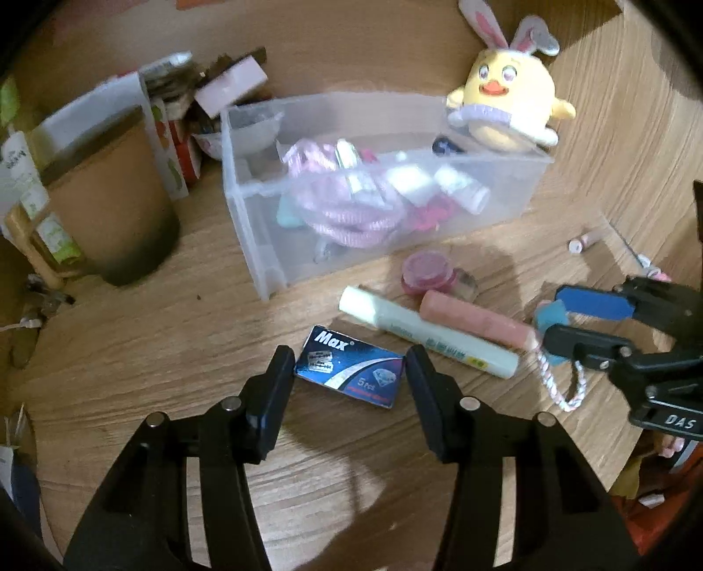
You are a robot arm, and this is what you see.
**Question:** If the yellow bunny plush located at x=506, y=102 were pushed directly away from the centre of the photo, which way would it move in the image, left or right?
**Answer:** right

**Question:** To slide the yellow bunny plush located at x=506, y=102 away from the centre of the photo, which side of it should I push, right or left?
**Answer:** left

